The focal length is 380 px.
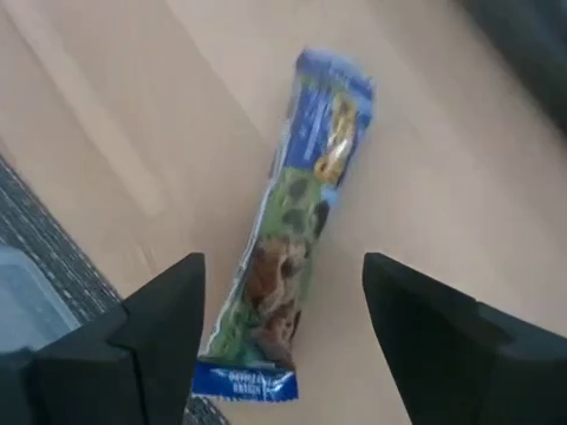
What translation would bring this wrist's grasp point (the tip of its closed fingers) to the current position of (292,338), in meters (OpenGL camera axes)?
(0.002, -0.027, -0.030)

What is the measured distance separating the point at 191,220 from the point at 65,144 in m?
0.064

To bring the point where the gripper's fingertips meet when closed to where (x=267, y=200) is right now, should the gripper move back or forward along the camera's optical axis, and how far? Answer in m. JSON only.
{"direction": "forward", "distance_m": 0.030}

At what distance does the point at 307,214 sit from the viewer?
0.447 ft

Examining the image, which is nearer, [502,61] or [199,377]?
[199,377]

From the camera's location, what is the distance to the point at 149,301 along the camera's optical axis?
73mm

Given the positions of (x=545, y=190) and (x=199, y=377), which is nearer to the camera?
(x=199, y=377)

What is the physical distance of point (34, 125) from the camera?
0.508 feet

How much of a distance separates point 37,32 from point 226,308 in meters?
0.145

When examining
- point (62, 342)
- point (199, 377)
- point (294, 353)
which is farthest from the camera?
point (294, 353)

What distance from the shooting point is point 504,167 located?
0.159 metres

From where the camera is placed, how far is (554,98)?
0.525 ft

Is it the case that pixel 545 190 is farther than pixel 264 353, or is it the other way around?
pixel 545 190

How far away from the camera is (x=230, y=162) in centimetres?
15.6

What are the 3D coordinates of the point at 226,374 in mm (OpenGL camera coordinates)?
(-20, -57, -132)

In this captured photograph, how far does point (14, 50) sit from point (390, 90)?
0.162m

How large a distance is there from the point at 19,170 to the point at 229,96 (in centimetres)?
9.5

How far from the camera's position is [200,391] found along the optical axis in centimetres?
13.2

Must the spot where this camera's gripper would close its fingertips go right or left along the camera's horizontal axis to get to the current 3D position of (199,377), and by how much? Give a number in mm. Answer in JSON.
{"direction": "left", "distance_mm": 30}

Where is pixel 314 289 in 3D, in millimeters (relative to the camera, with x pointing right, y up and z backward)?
(12, -31, -154)

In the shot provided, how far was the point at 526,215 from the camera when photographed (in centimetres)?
15.8

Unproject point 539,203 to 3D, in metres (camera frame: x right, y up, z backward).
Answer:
(0.100, 0.003, -0.158)

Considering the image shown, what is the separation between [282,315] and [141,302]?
0.235 ft

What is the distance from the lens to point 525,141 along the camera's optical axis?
0.160m

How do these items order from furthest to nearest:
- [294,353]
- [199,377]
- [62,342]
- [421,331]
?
1. [294,353]
2. [199,377]
3. [421,331]
4. [62,342]

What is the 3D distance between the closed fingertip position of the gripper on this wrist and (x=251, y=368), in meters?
0.045

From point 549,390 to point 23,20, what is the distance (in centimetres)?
21.2
